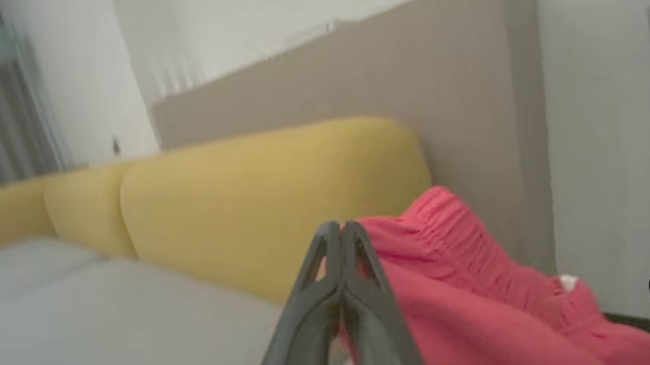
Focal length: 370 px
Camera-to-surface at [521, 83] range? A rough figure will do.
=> 747 mm.
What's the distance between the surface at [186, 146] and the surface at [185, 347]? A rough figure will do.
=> 1086 mm.
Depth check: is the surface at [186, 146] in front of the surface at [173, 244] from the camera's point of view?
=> Nope.
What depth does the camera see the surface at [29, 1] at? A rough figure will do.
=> 2332 mm.
